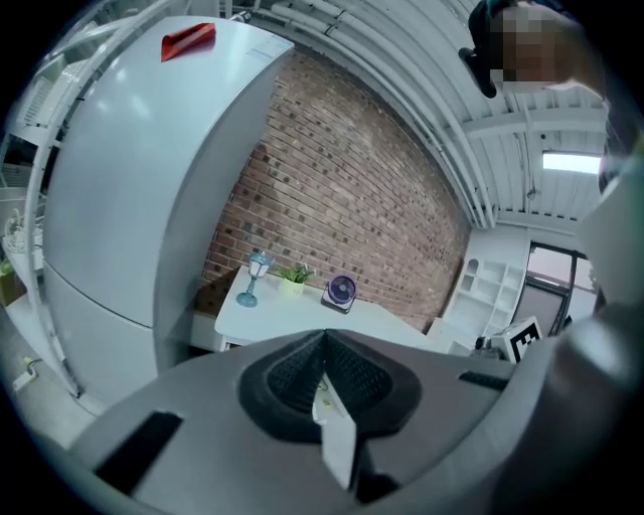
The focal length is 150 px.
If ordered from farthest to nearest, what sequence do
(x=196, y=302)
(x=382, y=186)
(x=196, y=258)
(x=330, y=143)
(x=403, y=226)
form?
(x=403, y=226) > (x=382, y=186) > (x=330, y=143) > (x=196, y=302) > (x=196, y=258)

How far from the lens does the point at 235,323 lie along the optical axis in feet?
1.196

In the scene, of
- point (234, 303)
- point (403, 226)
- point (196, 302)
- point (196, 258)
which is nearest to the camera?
point (234, 303)

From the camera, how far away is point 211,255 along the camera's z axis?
76.1cm

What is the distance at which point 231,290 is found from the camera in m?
0.516

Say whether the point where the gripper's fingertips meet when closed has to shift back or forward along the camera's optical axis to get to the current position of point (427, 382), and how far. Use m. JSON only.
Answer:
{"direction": "back", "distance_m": 0.070}

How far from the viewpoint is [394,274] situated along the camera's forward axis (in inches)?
55.47

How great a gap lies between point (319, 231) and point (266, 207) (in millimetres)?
369

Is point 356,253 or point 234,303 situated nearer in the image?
point 234,303

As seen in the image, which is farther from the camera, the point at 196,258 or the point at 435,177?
the point at 435,177

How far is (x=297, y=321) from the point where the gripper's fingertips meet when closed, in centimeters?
46.6

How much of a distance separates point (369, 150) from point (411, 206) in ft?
2.193

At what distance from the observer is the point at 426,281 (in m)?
1.716

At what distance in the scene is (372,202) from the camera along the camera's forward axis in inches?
44.23

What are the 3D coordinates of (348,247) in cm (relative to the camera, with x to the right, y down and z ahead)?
(19.3, -7.4, 111.9)

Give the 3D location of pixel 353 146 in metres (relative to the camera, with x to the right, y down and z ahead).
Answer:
(0.227, -0.815, 0.957)

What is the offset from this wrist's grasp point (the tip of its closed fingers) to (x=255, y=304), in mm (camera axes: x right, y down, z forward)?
(-241, 107, 380)

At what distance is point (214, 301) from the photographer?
2.675ft

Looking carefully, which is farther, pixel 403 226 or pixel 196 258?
pixel 403 226

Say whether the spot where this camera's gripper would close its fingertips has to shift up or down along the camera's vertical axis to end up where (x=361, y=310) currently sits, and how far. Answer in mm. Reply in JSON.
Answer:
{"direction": "down", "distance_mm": 304}

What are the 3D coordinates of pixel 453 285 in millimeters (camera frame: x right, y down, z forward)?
(2314, 486, 2197)

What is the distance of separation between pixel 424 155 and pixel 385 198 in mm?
848

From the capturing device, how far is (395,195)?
120.7 centimetres

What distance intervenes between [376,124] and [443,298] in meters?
2.642

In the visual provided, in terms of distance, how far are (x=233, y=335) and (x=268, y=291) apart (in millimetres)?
350

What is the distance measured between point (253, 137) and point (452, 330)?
9.295 feet

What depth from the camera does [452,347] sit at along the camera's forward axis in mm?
1570
